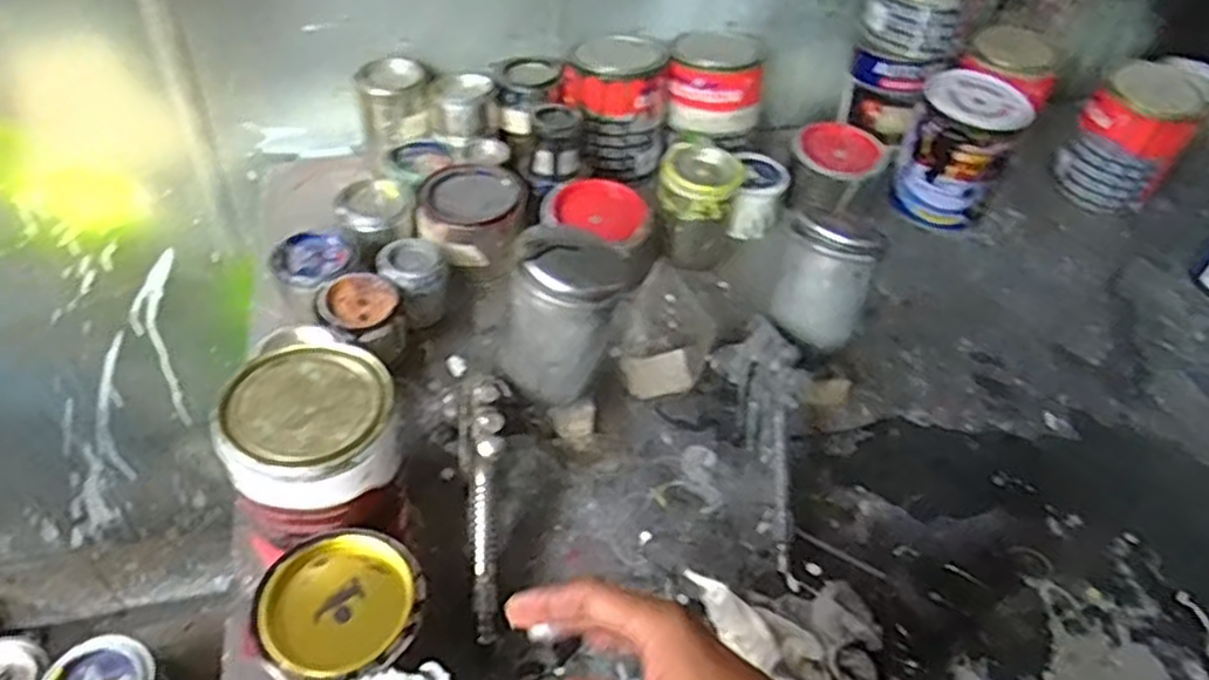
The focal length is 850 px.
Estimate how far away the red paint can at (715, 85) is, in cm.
94.8
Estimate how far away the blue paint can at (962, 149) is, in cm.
91.9
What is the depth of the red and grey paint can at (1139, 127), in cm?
95.5
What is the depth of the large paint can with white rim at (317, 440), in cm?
57.3
